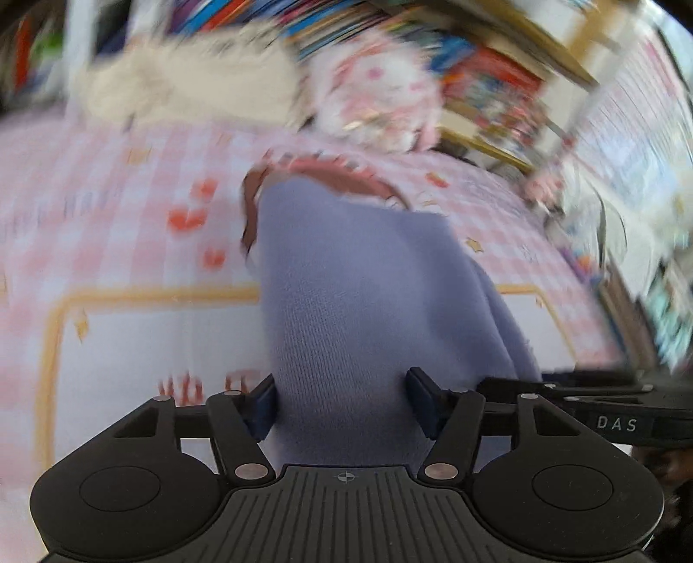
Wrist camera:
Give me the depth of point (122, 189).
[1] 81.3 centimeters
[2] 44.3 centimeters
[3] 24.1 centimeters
[3]
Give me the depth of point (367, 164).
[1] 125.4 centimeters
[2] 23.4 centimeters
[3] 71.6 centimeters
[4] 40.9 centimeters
[4]
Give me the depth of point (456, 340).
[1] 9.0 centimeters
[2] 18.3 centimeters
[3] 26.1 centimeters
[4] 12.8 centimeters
[2]
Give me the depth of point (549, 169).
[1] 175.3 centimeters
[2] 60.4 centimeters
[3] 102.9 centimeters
[2]
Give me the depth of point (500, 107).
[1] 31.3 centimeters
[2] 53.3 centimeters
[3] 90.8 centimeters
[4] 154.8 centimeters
[2]
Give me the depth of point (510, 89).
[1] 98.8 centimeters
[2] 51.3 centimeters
[2]
